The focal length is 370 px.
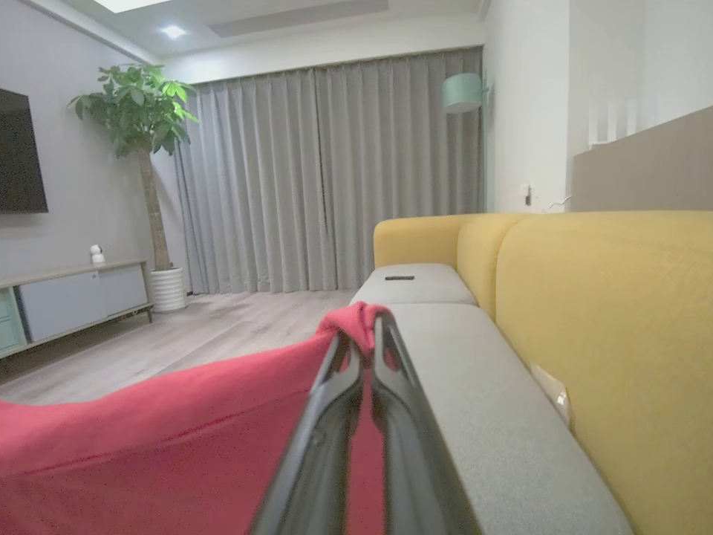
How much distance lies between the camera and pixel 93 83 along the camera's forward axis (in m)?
2.905

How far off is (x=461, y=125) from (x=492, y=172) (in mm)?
704

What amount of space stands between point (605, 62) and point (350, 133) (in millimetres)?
2446

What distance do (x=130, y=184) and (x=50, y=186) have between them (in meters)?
0.750

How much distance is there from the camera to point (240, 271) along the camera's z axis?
390.2 centimetres

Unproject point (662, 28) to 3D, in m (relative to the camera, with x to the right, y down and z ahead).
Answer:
(1.058, -0.830, 1.256)

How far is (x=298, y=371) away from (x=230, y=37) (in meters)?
4.139

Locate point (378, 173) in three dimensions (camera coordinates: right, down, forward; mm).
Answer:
(210, -895, 3585)

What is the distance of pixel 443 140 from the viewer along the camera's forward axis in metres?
3.467

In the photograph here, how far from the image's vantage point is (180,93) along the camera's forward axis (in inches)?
122.61

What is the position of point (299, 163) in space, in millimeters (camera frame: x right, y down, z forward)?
(-554, -1006, 3674)

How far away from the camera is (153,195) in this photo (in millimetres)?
3222

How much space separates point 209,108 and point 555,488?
4.143 m

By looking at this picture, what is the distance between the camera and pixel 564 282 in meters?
0.714

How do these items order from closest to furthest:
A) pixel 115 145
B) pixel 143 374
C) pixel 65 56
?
pixel 143 374
pixel 65 56
pixel 115 145

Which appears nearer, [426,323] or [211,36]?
[426,323]

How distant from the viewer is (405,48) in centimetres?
339.6

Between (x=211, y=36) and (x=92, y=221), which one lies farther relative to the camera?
(x=211, y=36)

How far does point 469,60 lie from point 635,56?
88.61 inches

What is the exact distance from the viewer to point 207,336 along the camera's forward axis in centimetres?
239.9

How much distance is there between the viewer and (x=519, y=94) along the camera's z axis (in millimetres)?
2158

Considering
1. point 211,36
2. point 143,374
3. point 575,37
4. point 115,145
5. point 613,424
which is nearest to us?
point 613,424

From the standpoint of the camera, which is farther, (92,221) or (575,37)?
(92,221)
